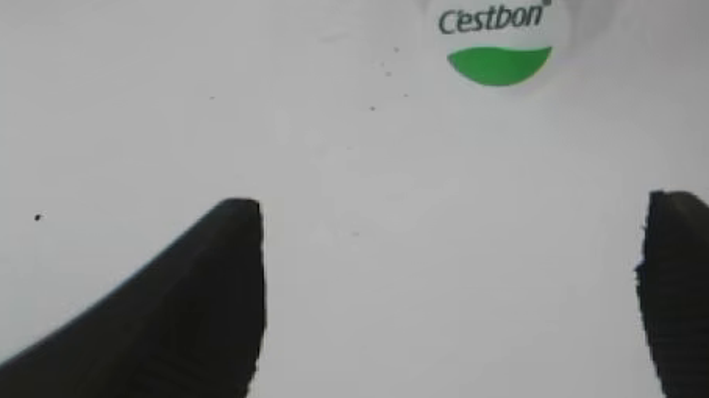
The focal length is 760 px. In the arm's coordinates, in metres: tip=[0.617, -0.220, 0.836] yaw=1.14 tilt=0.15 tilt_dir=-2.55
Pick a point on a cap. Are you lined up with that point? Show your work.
Cap: pixel (495, 19)
Where the gripper would land: (475, 149)
Offset right in the image ~ 0.005 m
Offset up in the image ~ 0.031 m
Image right, in the arm's axes = (cos(yaw), sin(yaw)) = (cos(1.14), sin(1.14)) = (0.418, 0.909)
Image up, in the arm's axes = (-sin(yaw), cos(yaw)) = (-0.909, 0.418)
Move = offset right * image right + offset up * image up = 0.005 * (0.418, 0.909) + 0.031 * (-0.909, 0.418) = (-0.026, 0.018) m
New position = tip + move = (0.617, -0.220) + (-0.026, 0.018) = (0.591, -0.202) m
Length of the move = sqrt((-0.026)**2 + 0.018**2) = 0.032 m
Lined up (within 0.02 m)? 0.032 >= 0.02, so no
